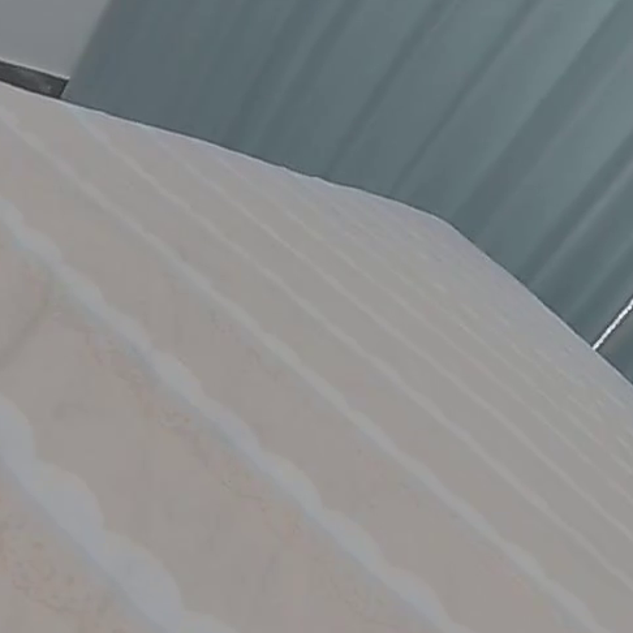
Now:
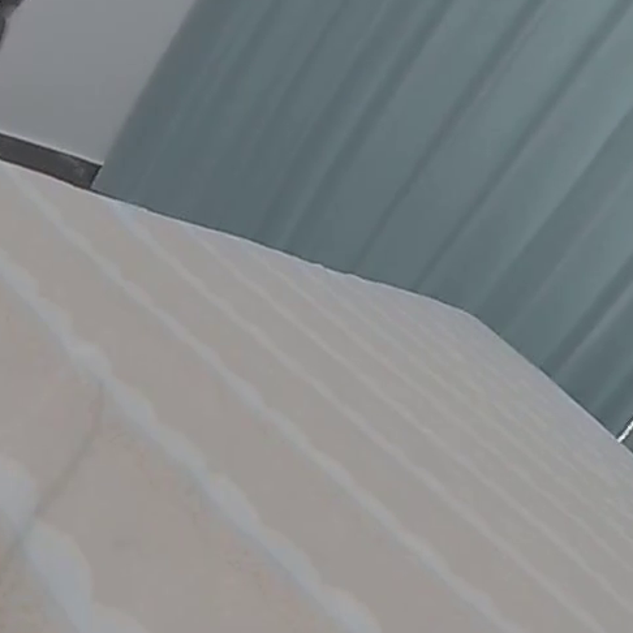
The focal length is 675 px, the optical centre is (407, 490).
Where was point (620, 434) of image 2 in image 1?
[595, 341]
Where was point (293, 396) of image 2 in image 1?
[246, 284]
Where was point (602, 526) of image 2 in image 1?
[564, 420]
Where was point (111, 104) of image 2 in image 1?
[76, 19]
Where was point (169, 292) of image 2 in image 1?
[123, 188]
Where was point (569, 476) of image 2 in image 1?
[534, 372]
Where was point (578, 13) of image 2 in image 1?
out of view
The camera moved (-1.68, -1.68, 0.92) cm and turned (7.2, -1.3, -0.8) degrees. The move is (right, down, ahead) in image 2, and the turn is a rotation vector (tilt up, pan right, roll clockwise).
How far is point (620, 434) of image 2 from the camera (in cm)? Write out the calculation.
Same point in image 1: (595, 341)
Lens distortion: too large to triangulate
Estimated depth ≈ 134.2 cm
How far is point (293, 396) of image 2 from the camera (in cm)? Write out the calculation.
Same point in image 1: (246, 284)
Lens distortion: too large to triangulate
Estimated depth ≈ 34.5 cm
